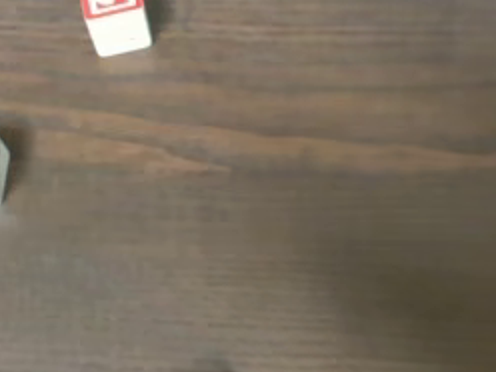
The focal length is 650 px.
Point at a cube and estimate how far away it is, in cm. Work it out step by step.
Position in the image: (113, 1)
Edges: (84, 18), (143, 5)
Span in pixels = sqrt((143 - 84)^2 + (18 - 5)^2) = 60 px
True span: about 3.0 cm
Depth = focal length * true span / span in pixels = 650 * 3.0 / 60 = 32.5 cm
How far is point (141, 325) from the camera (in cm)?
29.1
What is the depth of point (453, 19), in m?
0.338
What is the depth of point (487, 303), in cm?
28.1
